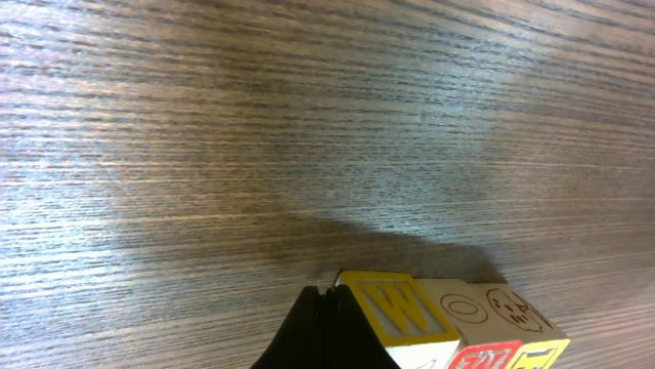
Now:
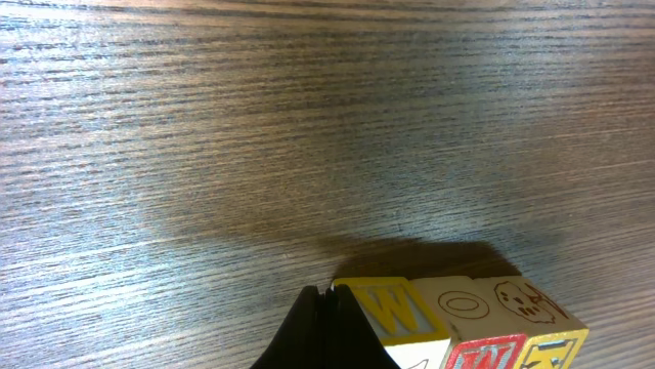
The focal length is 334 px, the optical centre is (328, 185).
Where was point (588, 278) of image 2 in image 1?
[565, 297]
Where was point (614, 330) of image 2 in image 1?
[570, 345]
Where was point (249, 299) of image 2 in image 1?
[255, 292]
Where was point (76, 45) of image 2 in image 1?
out of view
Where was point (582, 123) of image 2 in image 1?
[605, 152]
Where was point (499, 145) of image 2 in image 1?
[532, 162]
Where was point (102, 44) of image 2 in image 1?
out of view
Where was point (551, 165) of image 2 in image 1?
[568, 189]
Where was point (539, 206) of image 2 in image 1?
[547, 227]
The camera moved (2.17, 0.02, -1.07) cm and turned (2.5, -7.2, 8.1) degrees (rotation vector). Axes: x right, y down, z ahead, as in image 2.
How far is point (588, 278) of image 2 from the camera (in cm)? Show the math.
Match in image 1: (565, 297)
Lens distortion: small
Without the rotation = (565, 297) rotated by (-2.5, 7.2, -8.1) degrees = (656, 285)
Shift in x = 656 - 588 = 68 px
Pixels from centre = 656 - 328 = 328 px
Depth = (focal length * move right - pixels from centre * move ahead) / shift = (334 * 2.17 - 328 * (-1.07)) / 68 = (724.78 - (-350.96)) / 68 = 1075.74 / 68 = 15.8 cm
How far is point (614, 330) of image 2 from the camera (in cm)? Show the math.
Match in image 1: (570, 345)
Lens distortion: small
Without the rotation = (570, 345) rotated by (-2.5, 7.2, -8.1) degrees = (673, 339)
Shift in x = 673 - 614 = 59 px
Pixels from centre = 673 - 328 = 345 px
Depth = (focal length * move right - pixels from centre * move ahead) / shift = (334 * 2.17 - 345 * (-1.07)) / 59 = (724.78 - (-369.15)) / 59 = 1093.93 / 59 = 18.5 cm
